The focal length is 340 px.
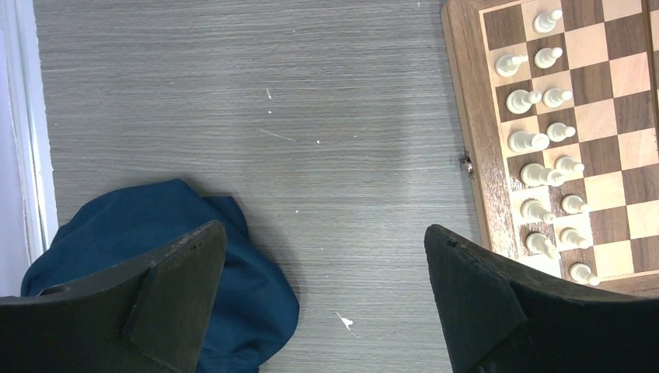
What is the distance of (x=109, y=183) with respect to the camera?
35.8 centimetres

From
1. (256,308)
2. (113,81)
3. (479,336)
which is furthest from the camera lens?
(113,81)

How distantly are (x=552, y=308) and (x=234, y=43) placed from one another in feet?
1.109

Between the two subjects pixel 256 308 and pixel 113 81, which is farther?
pixel 113 81

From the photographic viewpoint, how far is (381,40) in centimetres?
31.2

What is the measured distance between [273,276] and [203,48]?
9.15 inches

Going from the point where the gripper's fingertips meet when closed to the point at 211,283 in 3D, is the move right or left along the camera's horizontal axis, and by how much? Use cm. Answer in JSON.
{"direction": "left", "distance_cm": 4.3}

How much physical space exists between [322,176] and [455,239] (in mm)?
226

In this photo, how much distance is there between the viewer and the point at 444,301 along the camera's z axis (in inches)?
4.87

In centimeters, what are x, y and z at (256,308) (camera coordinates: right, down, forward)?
(-6.9, 11.4, 31.9)

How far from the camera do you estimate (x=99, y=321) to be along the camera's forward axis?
6.8 centimetres

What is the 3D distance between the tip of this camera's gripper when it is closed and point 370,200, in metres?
0.188

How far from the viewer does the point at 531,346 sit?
0.070 meters

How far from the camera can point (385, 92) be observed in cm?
31.8

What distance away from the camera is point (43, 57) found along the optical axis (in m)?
0.347

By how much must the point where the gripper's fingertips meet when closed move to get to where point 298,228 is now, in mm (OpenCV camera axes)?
(-29, 23, 194)

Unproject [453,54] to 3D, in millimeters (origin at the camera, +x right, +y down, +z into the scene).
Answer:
(107, -116, 289)

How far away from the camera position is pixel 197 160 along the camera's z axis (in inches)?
13.57

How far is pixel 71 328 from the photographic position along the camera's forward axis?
60mm

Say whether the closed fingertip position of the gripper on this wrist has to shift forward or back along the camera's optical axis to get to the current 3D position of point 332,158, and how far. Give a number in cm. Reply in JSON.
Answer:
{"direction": "forward", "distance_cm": 18.2}

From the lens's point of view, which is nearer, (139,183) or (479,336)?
(479,336)

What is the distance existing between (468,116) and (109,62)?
356 millimetres

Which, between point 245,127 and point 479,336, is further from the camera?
point 245,127

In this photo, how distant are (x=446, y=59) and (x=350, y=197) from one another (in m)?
0.157

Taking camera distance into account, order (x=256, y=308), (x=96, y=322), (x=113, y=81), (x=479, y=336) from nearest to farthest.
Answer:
(x=96, y=322)
(x=479, y=336)
(x=256, y=308)
(x=113, y=81)

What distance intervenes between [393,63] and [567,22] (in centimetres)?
14.2

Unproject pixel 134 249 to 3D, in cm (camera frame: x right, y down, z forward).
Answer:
(-16.7, 5.2, 28.5)
